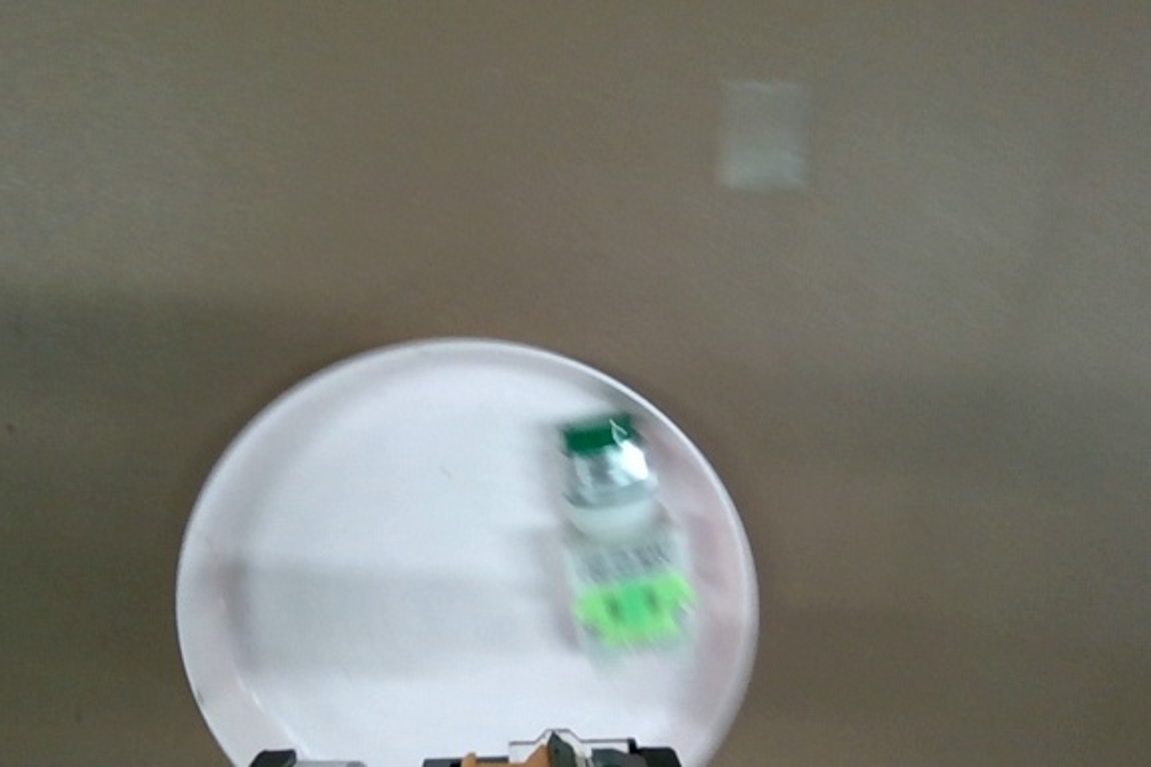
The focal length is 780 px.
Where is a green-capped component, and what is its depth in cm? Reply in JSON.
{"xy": [588, 438], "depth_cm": 22.9}
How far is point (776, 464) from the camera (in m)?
0.257
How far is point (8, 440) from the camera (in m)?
0.246
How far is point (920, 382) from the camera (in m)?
0.251
